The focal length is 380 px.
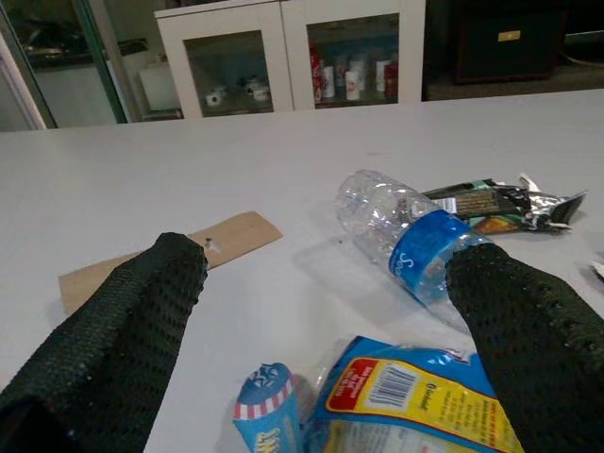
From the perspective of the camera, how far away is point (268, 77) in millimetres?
1035

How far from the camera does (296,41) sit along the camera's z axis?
96.3cm

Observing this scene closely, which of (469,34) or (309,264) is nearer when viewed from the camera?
(309,264)

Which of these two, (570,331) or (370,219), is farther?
(370,219)

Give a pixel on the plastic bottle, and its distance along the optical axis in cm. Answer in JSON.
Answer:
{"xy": [415, 249], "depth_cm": 20.6}

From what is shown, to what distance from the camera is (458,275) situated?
0.327 feet

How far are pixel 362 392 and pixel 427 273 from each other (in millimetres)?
80

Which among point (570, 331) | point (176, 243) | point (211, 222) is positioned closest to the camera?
point (570, 331)

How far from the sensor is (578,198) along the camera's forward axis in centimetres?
26.1

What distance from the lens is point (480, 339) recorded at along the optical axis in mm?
89

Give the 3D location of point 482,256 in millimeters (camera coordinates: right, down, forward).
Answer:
(45, 8, 92)

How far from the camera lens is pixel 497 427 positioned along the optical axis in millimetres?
130

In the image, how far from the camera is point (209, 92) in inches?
43.52

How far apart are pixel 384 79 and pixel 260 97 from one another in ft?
1.130

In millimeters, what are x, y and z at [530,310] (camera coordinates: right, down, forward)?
(43, 17, 71)

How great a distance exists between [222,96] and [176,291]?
1.114 m

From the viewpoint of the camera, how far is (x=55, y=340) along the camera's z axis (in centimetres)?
6.1

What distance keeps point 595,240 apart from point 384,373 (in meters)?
0.196
